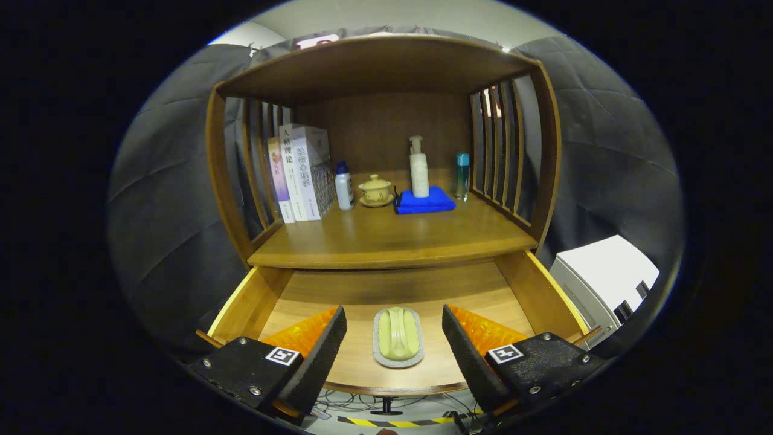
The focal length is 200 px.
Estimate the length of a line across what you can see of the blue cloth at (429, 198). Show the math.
Actual size ≈ 12.6 cm
Endpoints: (399, 202), (449, 197)
Size in the image = √((449 - 399)² + (202 - 197)²) = 50 px
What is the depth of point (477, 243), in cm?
31.2
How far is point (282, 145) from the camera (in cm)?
36.6
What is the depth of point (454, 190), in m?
0.611
